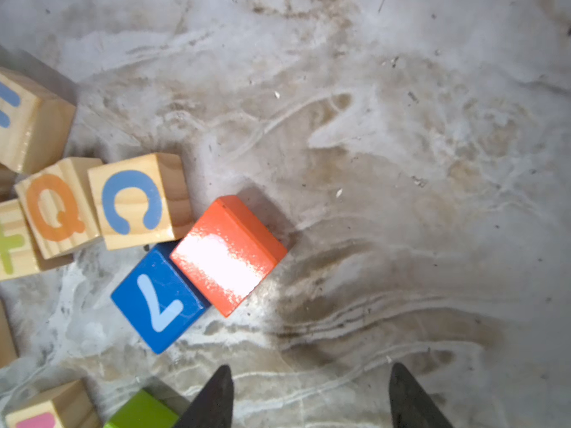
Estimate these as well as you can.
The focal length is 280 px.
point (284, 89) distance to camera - 10.3 cm
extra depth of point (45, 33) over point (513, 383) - 3.4 cm
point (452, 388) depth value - 9.8 cm
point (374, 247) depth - 10.0 cm
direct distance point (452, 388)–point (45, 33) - 20.7 cm
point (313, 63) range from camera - 9.9 cm
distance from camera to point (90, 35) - 12.1 cm
